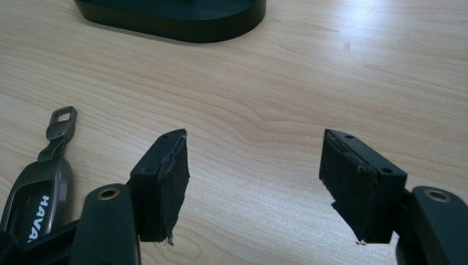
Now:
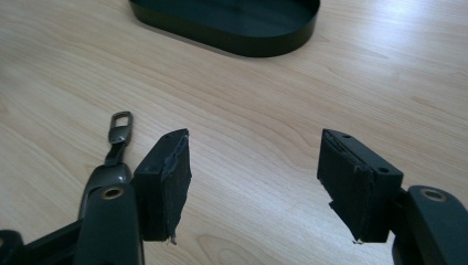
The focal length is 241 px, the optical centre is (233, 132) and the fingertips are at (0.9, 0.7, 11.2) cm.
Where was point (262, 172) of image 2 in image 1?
[214, 152]
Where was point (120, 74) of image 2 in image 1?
[65, 72]
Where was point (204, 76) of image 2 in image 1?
[154, 65]
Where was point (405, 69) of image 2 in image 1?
[355, 39]
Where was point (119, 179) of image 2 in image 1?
[54, 175]
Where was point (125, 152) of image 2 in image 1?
[67, 147]
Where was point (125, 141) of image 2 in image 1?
[65, 136]
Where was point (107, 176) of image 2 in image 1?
[40, 172]
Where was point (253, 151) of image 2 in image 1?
[204, 132]
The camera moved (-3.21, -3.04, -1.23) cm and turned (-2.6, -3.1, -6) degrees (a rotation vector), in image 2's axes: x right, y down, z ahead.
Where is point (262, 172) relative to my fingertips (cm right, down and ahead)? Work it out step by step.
Match in image 1: (214, 152)
Lens distortion: small
Corrected for the turn = (214, 152) rotated by (2.6, 3.1, 6) degrees = (226, 140)
Parallax in x = 226 - 262 = -36 px
Pixels from centre = 226 - 233 = -7 px
Depth = (focal length × move right - pixels from centre × move ahead) / parallax = (241 × (-3.21) - (-7) × (-1.23)) / (-36) = (-773.61 - 8.61) / (-36) = -782.22 / (-36) = 21.7 cm
Right of the camera = (x - centre x) × depth / focal length = (262 - 233) × 21.7 / 241 = 2.6 cm
Down from the camera = (y - centre y) × depth / focal length = (172 - 132) × 21.7 / 241 = 3.6 cm
Offset = (right, down, depth) - fingertips = (2.6, 3.6, 21.7) - (0.9, 0.7, 11.2) = (1.7, 2.9, 10.5) cm
Would closing now pinch that exact spot? no
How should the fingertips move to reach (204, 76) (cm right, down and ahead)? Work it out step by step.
Match in image 1: (154, 65)
Lens distortion: small
Corrected for the turn = (154, 65) rotated by (2.6, 3.1, 6) degrees = (175, 47)
Parallax in x = 175 - 204 = -29 px
Pixels from centre = 175 - 233 = -58 px
Depth = (focal length × move right - pixels from centre × move ahead) / parallax = (241 × (-3.21) - (-58) × (-1.23)) / (-29) = (-773.61 - 71.34) / (-29) = -844.95 / (-29) = 29.1 cm
Right of the camera = (x - centre x) × depth / focal length = (204 - 233) × 29.1 / 241 = -3.5 cm
Down from the camera = (y - centre y) × depth / focal length = (76 - 132) × 29.1 / 241 = -6.8 cm
Offset = (right, down, depth) - fingertips = (-3.5, -6.8, 29.1) - (0.9, 0.7, 11.2) = (-4.4, -7.5, 17.9) cm
Would closing now pinch that exact spot? no
